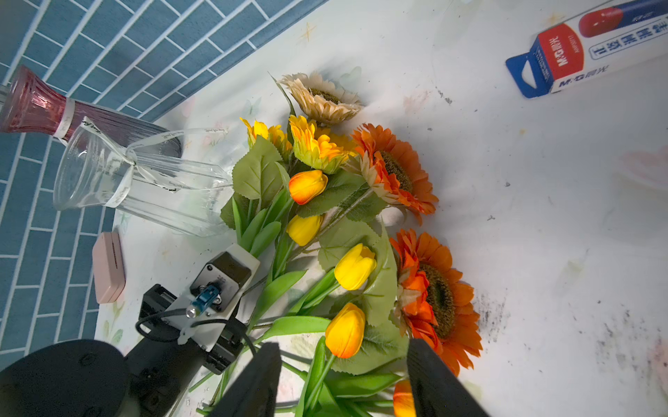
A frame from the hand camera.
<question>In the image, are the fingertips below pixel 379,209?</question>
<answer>yes</answer>
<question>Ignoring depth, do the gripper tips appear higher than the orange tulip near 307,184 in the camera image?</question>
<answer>no</answer>
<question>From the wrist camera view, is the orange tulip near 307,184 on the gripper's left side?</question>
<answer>yes</answer>
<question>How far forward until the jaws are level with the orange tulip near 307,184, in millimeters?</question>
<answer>~177mm</answer>
